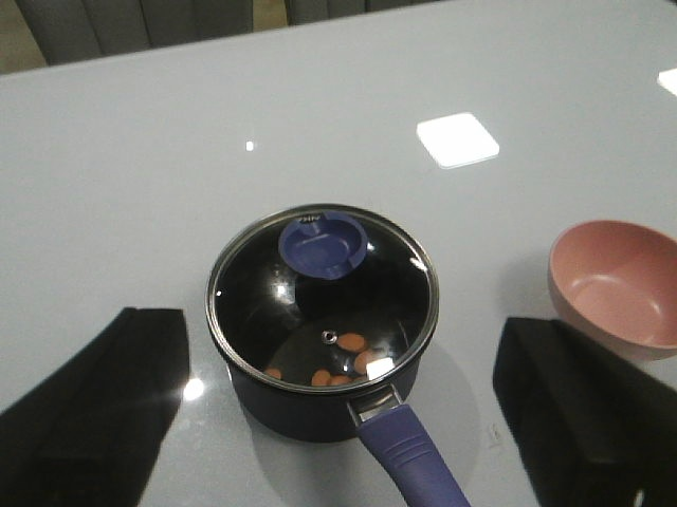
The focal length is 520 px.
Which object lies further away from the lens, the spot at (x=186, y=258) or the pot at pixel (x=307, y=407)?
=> the spot at (x=186, y=258)
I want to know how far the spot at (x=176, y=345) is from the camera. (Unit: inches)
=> about 3.9 inches
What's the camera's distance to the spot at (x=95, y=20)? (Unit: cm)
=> about 116.2 centimeters
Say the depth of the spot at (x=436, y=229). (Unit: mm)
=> about 550 millimeters
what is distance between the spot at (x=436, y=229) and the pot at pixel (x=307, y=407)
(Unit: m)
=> about 0.270 meters
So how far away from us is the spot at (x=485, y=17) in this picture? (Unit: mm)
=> about 894 millimeters
